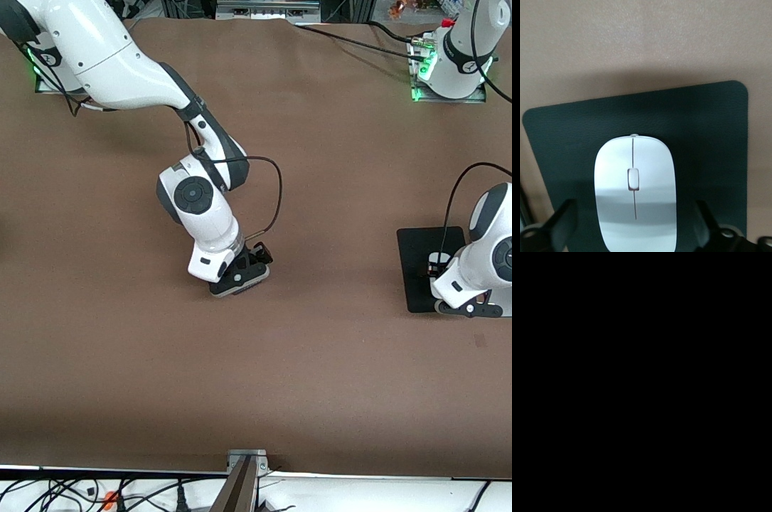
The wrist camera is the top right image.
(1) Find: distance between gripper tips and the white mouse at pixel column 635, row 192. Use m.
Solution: 0.022 m
